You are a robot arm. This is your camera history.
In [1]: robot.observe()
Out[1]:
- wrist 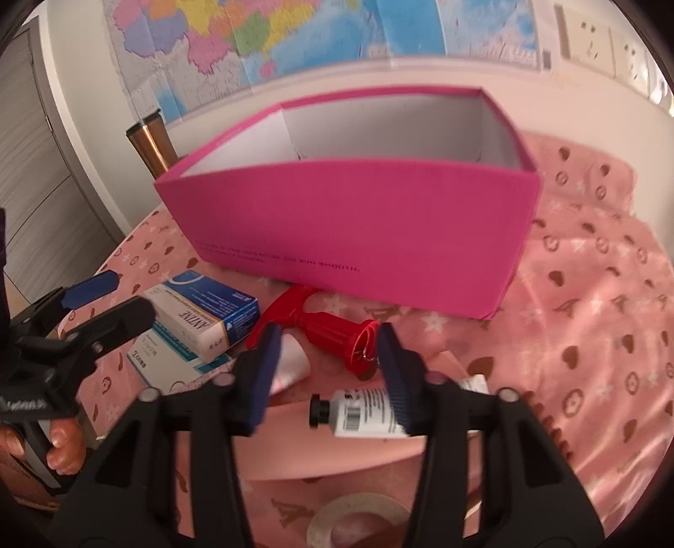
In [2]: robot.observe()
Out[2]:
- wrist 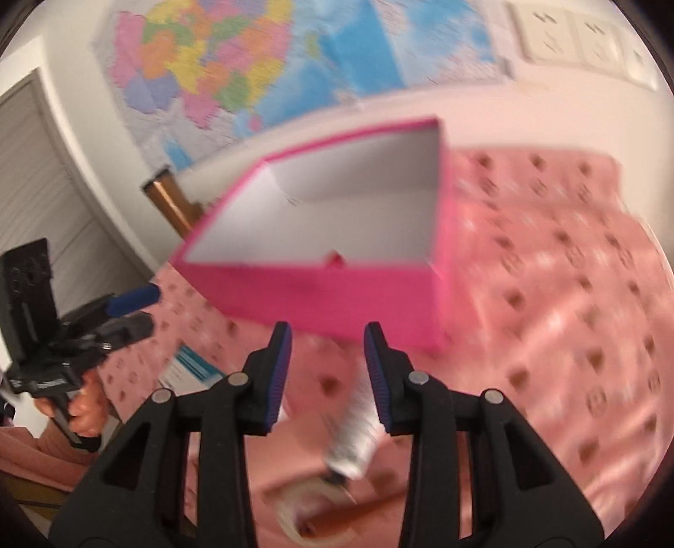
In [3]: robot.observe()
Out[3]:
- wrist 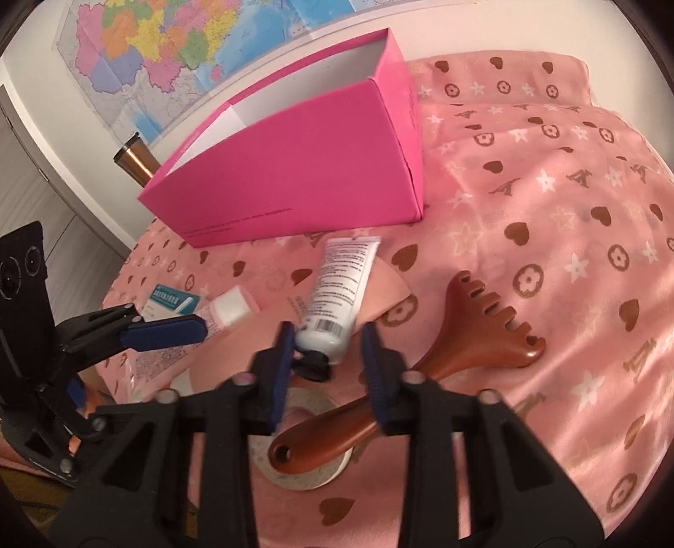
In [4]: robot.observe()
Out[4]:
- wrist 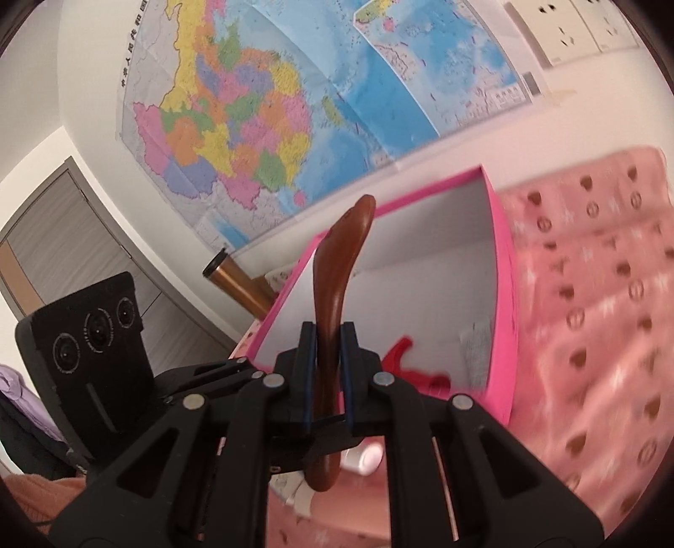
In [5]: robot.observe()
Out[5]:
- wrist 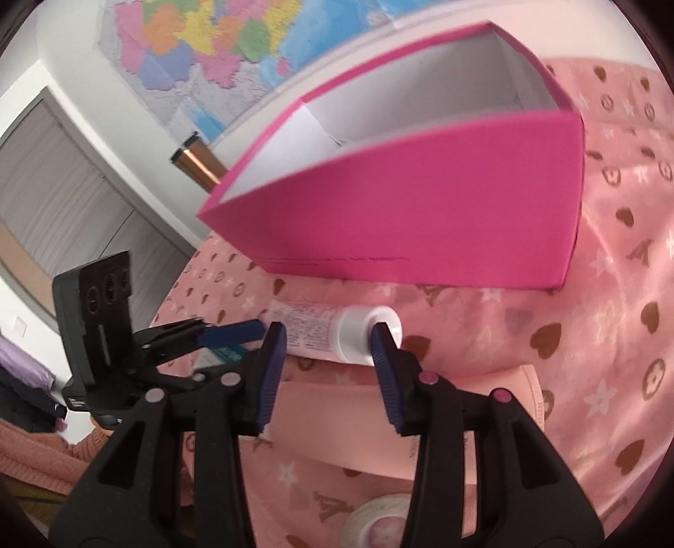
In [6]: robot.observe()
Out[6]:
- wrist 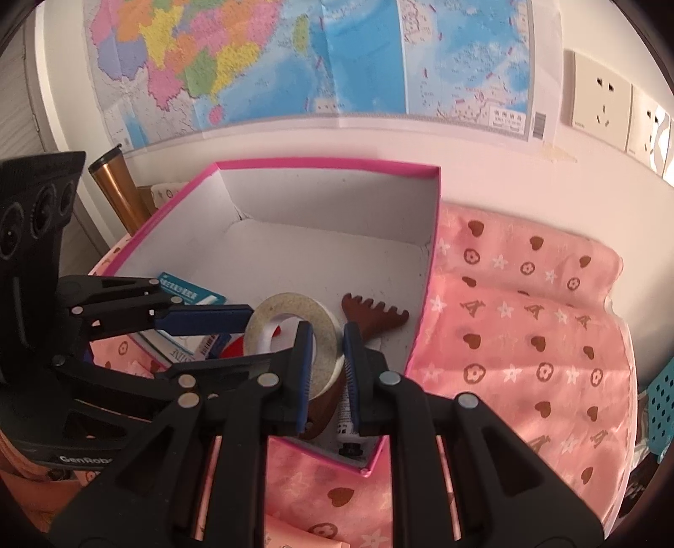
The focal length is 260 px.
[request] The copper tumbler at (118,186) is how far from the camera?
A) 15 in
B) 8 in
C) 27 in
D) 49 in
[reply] A)
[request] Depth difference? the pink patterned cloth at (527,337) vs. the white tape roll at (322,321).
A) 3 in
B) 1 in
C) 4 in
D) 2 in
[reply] A)
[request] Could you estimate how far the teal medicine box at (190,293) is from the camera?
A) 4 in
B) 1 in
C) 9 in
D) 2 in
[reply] C)
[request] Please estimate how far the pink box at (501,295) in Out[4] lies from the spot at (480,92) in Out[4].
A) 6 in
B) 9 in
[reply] B)
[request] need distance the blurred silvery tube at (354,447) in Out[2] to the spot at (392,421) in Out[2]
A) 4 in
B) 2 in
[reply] A)
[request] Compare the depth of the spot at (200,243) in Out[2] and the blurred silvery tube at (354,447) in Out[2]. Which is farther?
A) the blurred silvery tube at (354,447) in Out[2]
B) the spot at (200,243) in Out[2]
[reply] B)
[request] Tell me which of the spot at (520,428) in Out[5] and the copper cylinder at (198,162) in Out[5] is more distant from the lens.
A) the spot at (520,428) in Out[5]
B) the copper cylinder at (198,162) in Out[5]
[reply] B)
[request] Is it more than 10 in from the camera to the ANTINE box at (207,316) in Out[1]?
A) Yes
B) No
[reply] B)
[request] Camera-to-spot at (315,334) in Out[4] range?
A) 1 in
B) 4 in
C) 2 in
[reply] B)
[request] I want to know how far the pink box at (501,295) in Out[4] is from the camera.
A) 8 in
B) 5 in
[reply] B)
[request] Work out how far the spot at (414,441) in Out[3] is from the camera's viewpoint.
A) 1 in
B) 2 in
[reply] B)
